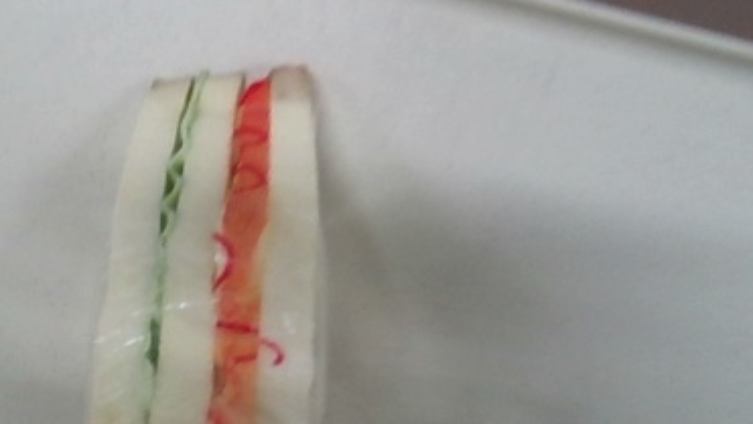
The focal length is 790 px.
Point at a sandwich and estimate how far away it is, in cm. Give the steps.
Position in the image: (210, 376)
Endpoints: (91, 377), (322, 380)
Span in the image = sqrt((322 - 91)^2 + (380 - 377)^2) = 231 px
Actual span: about 5.1 cm
Distance = focal length * actual span / span in the image = 790 * 5.1 / 231 = 17.4 cm
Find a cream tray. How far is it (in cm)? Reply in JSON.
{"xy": [615, 254], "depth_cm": 23.3}
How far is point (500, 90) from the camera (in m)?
0.22
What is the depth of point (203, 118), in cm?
21.5
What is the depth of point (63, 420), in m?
0.25
